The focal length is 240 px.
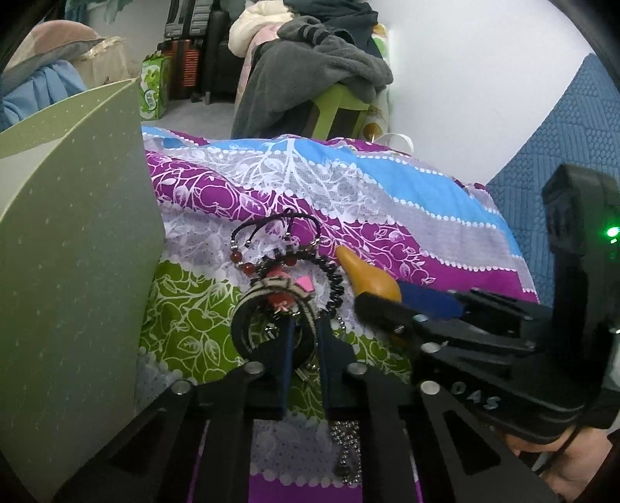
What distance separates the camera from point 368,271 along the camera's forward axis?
153mm

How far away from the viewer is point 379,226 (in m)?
0.197

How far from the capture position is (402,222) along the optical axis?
21.7 centimetres

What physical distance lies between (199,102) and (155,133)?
51.47 inches

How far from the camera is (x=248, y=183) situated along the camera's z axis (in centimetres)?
18.7

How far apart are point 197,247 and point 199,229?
0.044 feet

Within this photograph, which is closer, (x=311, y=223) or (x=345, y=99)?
(x=311, y=223)

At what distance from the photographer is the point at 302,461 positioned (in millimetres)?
90

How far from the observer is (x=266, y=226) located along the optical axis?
15.0cm

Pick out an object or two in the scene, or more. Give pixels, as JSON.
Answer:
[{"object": "wide patterned bangle", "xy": [269, 291]}, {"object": "green box", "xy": [74, 232]}, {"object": "ball chain", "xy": [347, 445]}]

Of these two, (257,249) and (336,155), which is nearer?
(257,249)

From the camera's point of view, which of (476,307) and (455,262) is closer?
(476,307)

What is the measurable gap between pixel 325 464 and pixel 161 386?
0.096 metres

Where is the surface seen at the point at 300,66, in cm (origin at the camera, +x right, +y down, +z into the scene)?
(-1.2, -45.1, 42.3)

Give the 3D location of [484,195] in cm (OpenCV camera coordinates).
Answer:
(25.9, -9.2, 26.5)

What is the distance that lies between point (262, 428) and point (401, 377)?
97 millimetres

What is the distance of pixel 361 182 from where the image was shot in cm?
21.0

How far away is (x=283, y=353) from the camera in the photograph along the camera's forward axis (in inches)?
3.44
